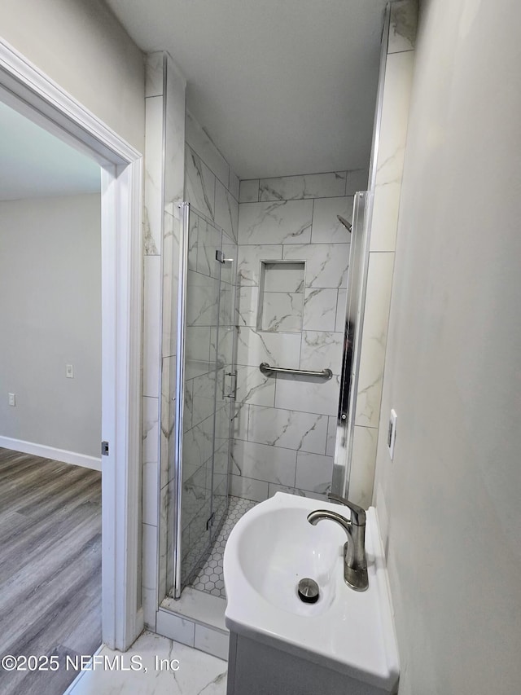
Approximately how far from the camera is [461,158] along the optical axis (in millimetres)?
460

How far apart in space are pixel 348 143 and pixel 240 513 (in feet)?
8.37

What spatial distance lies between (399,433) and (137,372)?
100cm

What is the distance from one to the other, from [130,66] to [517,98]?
4.47 ft

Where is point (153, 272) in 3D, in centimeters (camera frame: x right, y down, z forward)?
(-45, -31, 122)

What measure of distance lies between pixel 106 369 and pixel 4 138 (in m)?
1.66

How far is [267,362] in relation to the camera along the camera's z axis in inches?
87.6

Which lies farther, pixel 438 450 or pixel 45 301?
pixel 45 301

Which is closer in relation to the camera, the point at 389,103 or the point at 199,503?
the point at 389,103

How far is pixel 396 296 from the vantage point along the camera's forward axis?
0.93 metres

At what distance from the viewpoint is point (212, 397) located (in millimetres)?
1872

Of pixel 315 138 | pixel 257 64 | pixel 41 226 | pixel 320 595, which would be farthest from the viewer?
pixel 41 226

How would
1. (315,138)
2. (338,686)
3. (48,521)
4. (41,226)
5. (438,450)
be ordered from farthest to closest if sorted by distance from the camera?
1. (41,226)
2. (48,521)
3. (315,138)
4. (338,686)
5. (438,450)

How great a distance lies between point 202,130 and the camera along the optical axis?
5.26 ft

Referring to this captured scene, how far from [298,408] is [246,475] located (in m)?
0.71

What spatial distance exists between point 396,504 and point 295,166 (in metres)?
2.02

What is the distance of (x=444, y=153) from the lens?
542mm

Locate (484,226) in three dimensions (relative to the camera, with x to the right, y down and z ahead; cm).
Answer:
(28, -15, 36)

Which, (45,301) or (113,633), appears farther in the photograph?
(45,301)

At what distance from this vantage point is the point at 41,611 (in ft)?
4.76

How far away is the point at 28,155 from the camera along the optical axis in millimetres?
1921

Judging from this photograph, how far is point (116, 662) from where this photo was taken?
125cm

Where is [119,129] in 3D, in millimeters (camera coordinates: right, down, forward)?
(-515, -796, 1069)
